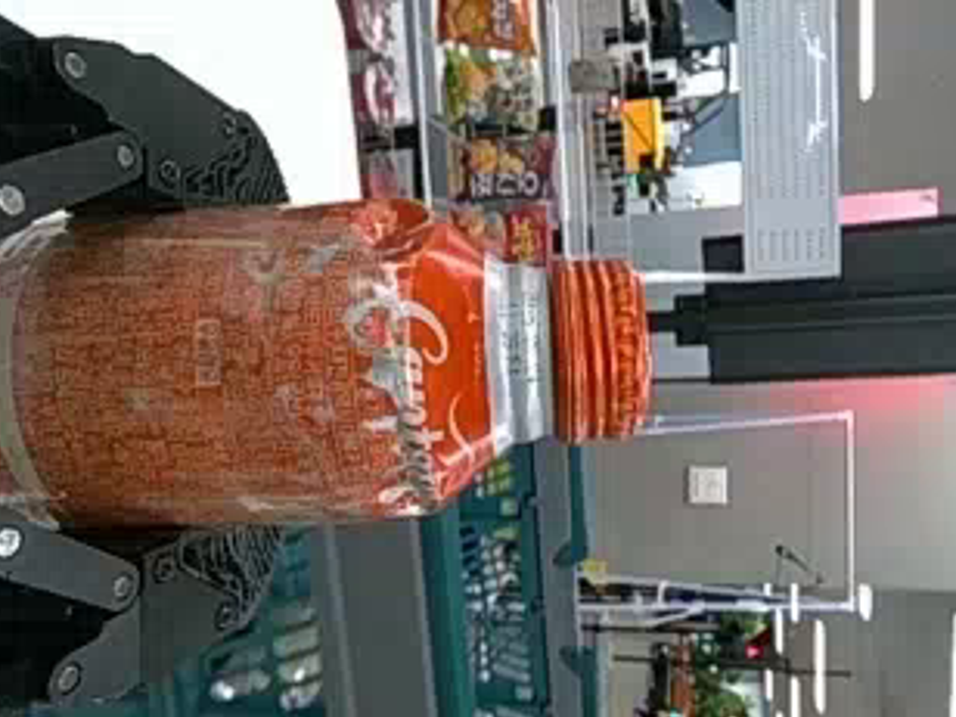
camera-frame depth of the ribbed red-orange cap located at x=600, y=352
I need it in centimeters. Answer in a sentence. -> The z-distance from the camera to the ribbed red-orange cap located at x=600, y=352 is 13.0 centimeters.
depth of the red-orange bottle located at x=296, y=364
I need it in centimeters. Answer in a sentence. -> The z-distance from the camera to the red-orange bottle located at x=296, y=364 is 11.5 centimeters.
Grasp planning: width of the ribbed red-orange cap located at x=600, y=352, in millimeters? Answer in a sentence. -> Edge to edge, the ribbed red-orange cap located at x=600, y=352 spans 19 millimeters.
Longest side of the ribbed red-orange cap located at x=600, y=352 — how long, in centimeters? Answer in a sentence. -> End to end, the ribbed red-orange cap located at x=600, y=352 spans about 3.6 centimeters.
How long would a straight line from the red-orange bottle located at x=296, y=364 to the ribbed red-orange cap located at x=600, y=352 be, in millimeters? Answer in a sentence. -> The actual distance between the red-orange bottle located at x=296, y=364 and the ribbed red-orange cap located at x=600, y=352 is close to 56 millimeters.
